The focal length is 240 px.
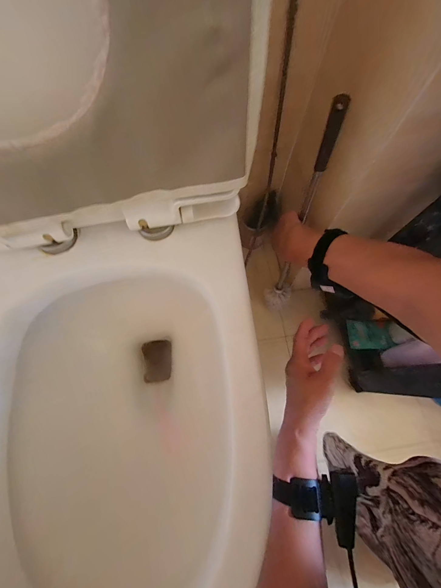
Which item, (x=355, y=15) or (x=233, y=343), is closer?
(x=233, y=343)

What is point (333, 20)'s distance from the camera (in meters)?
0.355

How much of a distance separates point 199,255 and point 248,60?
0.608ft

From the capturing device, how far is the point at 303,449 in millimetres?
287

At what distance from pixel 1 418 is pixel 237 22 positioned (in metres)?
0.421

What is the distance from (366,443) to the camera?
0.606 meters

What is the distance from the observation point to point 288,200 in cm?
63.1

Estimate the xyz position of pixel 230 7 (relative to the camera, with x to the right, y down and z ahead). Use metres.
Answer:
(0.006, -0.179, 0.147)

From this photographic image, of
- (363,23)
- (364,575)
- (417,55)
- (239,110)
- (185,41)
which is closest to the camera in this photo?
(185,41)

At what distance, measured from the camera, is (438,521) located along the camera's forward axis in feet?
0.750

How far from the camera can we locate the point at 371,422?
60.3cm

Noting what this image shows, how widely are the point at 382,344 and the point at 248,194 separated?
0.491 metres

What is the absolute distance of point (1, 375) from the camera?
10.68 inches

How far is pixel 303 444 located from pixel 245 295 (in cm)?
19.5

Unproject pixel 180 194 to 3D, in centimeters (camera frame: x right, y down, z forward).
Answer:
(-4.4, -10.8, 25.8)

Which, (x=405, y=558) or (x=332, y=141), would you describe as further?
(x=332, y=141)

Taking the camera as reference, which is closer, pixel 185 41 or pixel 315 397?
pixel 185 41

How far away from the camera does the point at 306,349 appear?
0.350m

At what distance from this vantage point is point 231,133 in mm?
210

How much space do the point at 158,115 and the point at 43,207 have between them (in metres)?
0.144

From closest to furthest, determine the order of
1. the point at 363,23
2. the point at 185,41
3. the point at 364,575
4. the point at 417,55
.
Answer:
the point at 185,41, the point at 417,55, the point at 363,23, the point at 364,575

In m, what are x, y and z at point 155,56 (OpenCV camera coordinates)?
(-0.044, -0.160, 0.159)

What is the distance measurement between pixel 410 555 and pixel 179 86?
1.611 feet
